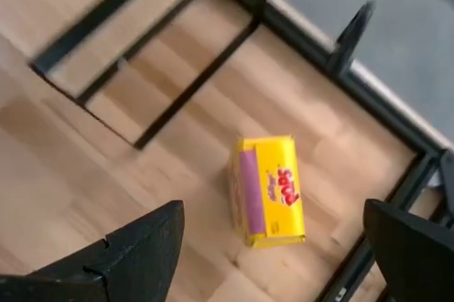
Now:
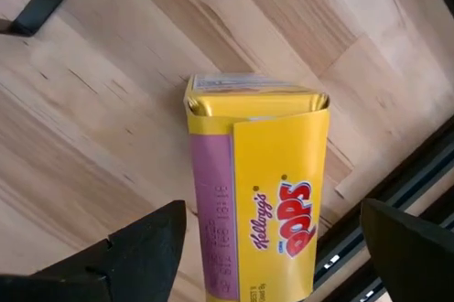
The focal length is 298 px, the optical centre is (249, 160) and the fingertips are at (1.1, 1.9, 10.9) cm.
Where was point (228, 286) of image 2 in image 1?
[259, 224]
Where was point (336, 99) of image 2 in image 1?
[317, 173]
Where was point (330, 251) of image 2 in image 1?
[337, 284]
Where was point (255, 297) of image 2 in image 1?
[274, 230]
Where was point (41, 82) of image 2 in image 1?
[140, 176]
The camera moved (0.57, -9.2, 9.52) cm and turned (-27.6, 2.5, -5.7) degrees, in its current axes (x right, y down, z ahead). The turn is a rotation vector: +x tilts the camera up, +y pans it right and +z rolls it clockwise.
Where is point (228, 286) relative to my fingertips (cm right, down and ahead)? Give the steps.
In image 1: (259, 224)
Lens distortion: small
With the camera's turn undone = (259, 224) rotated by (27.6, -2.5, 5.7) degrees = (247, 78)
Disparity in y = 78 - 286 = -208 px
Pixels from centre = 78 - 160 = -82 px
Depth = (focal length * move down - pixels from centre * move ahead) / disparity = (298 * (-9.2) - (-82) * 9.52) / (-208) = (-2741.6 - (-780.64)) / (-208) = -1960.96 / (-208) = 9.4 cm
Right of the camera = (x - centre x) * depth / focal length = (228 - 249) * 9.4 / 298 = -0.7 cm
Down from the camera = (y - centre y) * depth / focal length = (286 - 160) * 9.4 / 298 = 4.0 cm
Offset = (right, down, depth) - fingertips = (-0.7, 4.0, 9.4) - (1.1, 1.9, 10.9) = (-1.8, 2.1, -1.5) cm
Would the fingertips close on that exact spot? maybe
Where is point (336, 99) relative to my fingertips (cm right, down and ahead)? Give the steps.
In image 1: (317, 173)
Lens distortion: small
With the camera's turn undone = (317, 173) rotated by (27.6, -2.5, 5.7) degrees = (315, 28)
Disparity in y = 28 - 99 = -71 px
Pixels from centre = 28 - 160 = -132 px
Depth = (focal length * move down - pixels from centre * move ahead) / disparity = (298 * (-9.2) - (-132) * 9.52) / (-71) = (-2741.6 - (-1256.64)) / (-71) = -1484.96 / (-71) = 20.9 cm
Right of the camera = (x - centre x) * depth / focal length = (336 - 249) * 20.9 / 298 = 6.1 cm
Down from the camera = (y - centre y) * depth / focal length = (99 - 160) * 20.9 / 298 = -4.3 cm
Offset = (right, down, depth) - fingertips = (6.1, -4.3, 20.9) - (1.1, 1.9, 10.9) = (5.0, -6.2, 10.0) cm
Would the fingertips close on that exact spot? no
